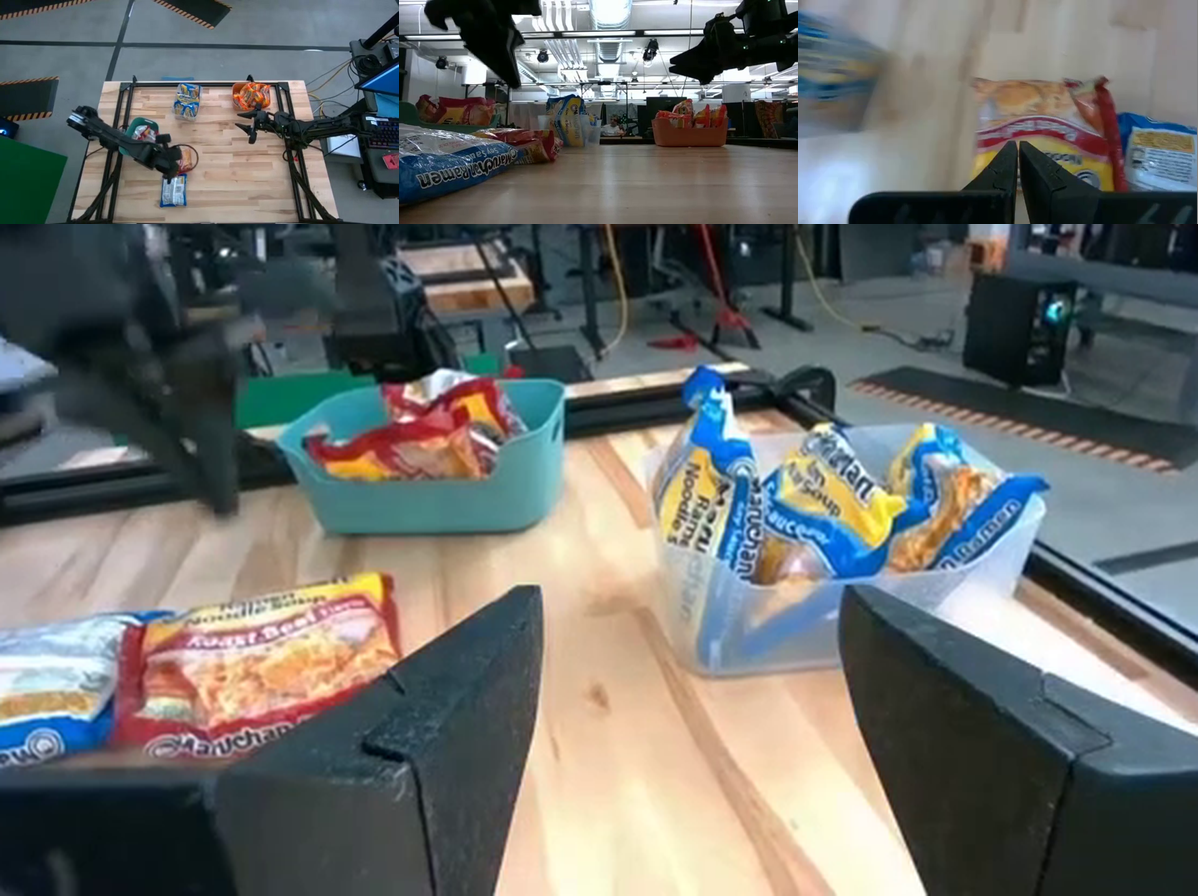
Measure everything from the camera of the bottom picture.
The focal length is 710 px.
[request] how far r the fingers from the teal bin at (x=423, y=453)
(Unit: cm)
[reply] 39.6
